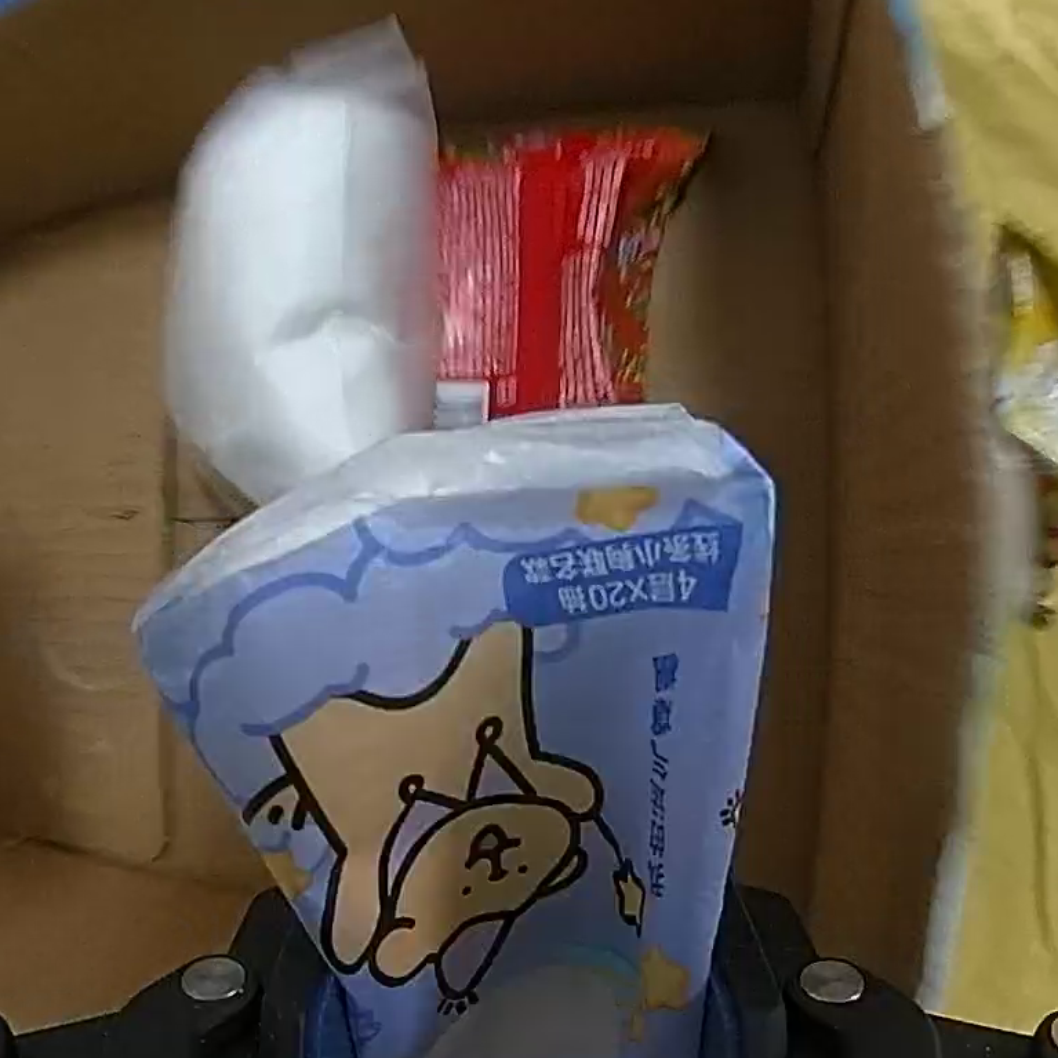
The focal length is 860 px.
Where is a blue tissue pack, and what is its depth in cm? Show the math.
Location: (468, 675)
Edge pixels: (222, 788), (740, 807)
Apparent size = √((740 - 222)² + (807 - 788)²) = 518 px
Real size ≈ 5.2 cm
Depth = focal length × real size / apparent size = 860 × 5.2 / 518 = 8.6 cm
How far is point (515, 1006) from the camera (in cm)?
9.1
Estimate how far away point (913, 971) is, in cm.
11.0
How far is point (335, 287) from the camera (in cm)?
16.4
